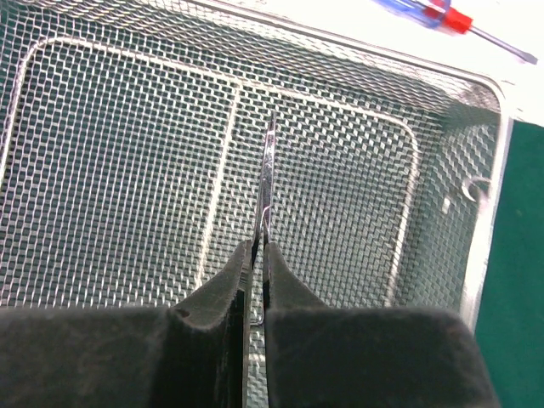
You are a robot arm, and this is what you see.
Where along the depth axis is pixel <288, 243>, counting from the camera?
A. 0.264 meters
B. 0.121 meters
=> A. 0.264 meters
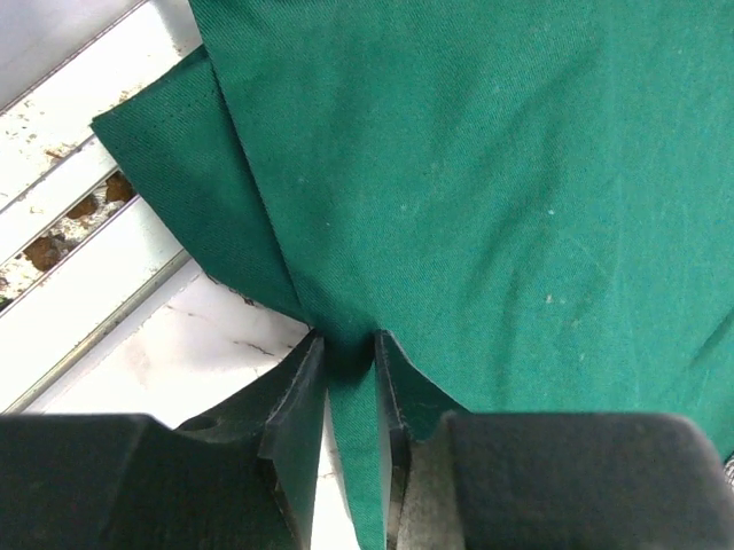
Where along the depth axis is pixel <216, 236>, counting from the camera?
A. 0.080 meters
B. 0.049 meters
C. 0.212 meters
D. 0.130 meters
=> D. 0.130 meters
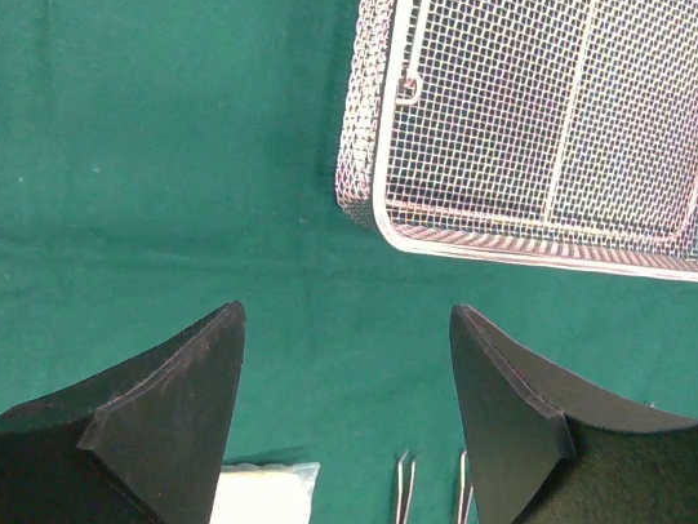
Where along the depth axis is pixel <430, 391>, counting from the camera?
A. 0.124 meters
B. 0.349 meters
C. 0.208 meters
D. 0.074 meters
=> B. 0.349 meters
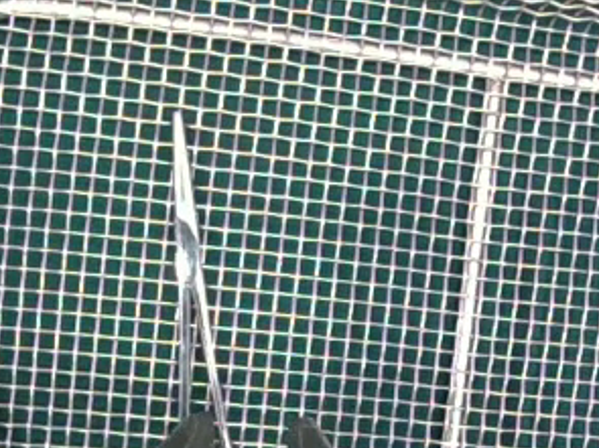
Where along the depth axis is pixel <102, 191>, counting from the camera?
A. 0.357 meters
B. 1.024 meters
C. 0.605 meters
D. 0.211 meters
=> D. 0.211 meters
